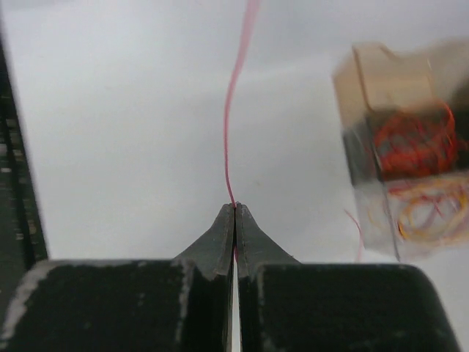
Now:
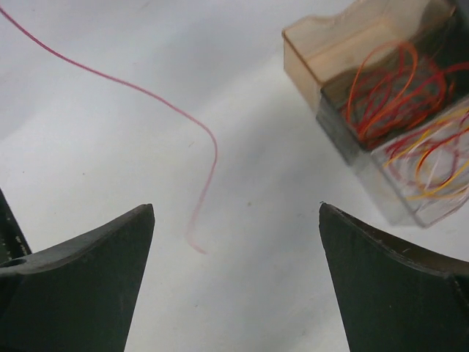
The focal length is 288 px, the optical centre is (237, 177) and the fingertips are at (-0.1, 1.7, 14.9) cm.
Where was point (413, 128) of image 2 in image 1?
[419, 178]
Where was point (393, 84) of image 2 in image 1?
[416, 135]
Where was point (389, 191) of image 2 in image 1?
[381, 220]
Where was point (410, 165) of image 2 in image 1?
[399, 205]
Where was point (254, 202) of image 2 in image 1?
[262, 183]
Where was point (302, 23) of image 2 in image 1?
[375, 47]
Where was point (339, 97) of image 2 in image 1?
[375, 127]
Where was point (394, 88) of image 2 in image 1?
[416, 139]
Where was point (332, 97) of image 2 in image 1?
[372, 125]
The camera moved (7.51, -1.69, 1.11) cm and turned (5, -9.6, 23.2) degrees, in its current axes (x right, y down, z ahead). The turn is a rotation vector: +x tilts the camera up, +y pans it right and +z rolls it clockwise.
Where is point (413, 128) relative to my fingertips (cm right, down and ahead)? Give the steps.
Match in image 1: (419, 178)
Lens distortion: small
With the camera's turn undone = (419, 178) rotated by (-5, 9.6, -23.2) degrees = (481, 113)
Shift in x = 481 - 413 = 68 px
Pixels from centre = 481 - 237 = 244 px
Depth = (focal length * move right - pixels from centre * move ahead) / shift = (288 * 7.51 - 244 * 1.11) / 68 = (2162.88 - 270.84) / 68 = 1892.04 / 68 = 27.8 cm
Right of the camera ~ 17.2 cm
Down from the camera ~ -4.8 cm
Offset = (right, down, depth) - fingertips = (17.2, -4.8, 27.8) - (-0.1, 1.7, 14.9) = (17.3, -6.5, 12.9) cm
Is that point where the fingertips would close? no
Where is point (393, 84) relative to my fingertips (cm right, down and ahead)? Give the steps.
Match in image 1: (416, 135)
Lens distortion: small
With the camera's turn undone = (416, 135) rotated by (-5, 9.6, -23.2) degrees = (454, 72)
Shift in x = 454 - 393 = 61 px
Pixels from centre = 454 - 237 = 217 px
Depth = (focal length * move right - pixels from centre * move ahead) / shift = (288 * 7.51 - 217 * 1.11) / 61 = (2162.88 - 240.87) / 61 = 1922.01 / 61 = 31.5 cm
Right of the camera ~ 17.2 cm
Down from the camera ~ -10.3 cm
Offset = (right, down, depth) - fingertips = (17.2, -10.3, 31.5) - (-0.1, 1.7, 14.9) = (17.3, -12.0, 16.6) cm
Is that point where the fingertips would close? no
